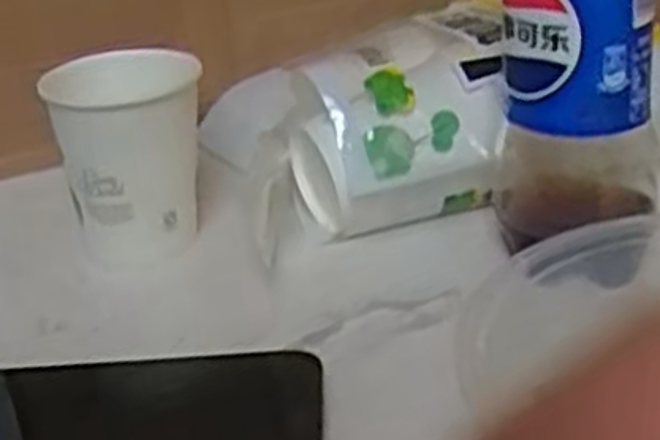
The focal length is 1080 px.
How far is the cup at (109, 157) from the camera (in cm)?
49.7
